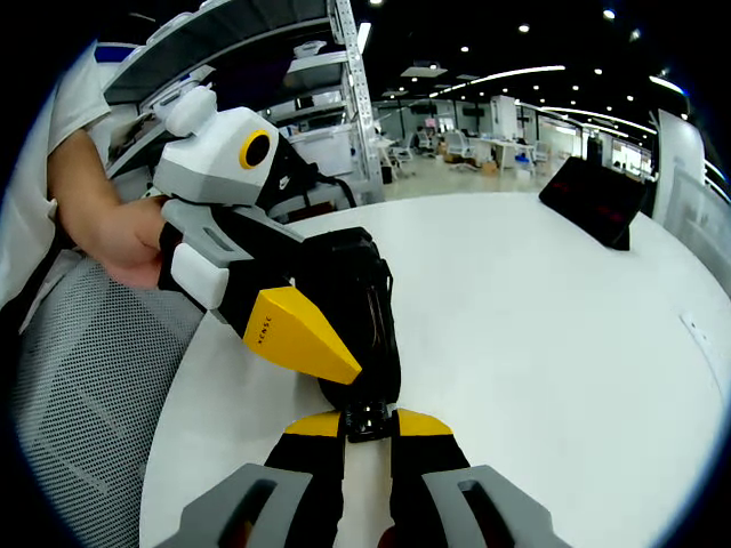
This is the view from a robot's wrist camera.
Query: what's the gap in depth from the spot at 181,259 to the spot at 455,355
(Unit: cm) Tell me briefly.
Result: Close to 8 cm.
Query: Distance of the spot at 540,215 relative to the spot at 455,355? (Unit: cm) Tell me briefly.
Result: Somewhere around 34 cm.
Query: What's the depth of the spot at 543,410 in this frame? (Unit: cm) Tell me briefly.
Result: Roughly 11 cm.
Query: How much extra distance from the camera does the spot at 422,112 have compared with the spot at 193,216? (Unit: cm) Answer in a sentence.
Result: That's about 442 cm.
